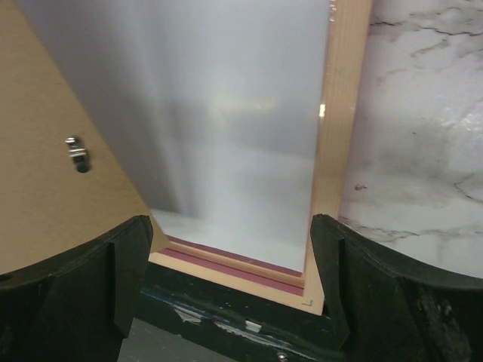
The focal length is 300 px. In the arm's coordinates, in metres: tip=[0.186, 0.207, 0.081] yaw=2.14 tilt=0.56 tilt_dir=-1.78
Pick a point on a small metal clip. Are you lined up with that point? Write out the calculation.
Small metal clip: at (78, 152)
Spot straight below the gripper: (274, 168)
Gap right in the picture ≈ -0.089 m
Gap up in the picture ≈ 0.027 m
Picture right, in the arm's axes = (cos(yaw), sin(yaw)) = (cos(2.14), sin(2.14)) = (-0.539, 0.842)
Picture up, in the arm's axes = (-sin(yaw), cos(yaw)) = (-0.842, -0.539)
Move = gap right × picture right + gap up × picture up = -0.089 × (-0.539, 0.842) + 0.027 × (-0.842, -0.539) = (0.025, -0.089) m
Target = tip + move = (0.186, 0.207) + (0.025, -0.089) = (0.211, 0.118) m
Length of the move = √(0.025² + (-0.089)²) = 0.092 m
Lined up (within 0.02 m)? 0.092 ≥ 0.02, so no
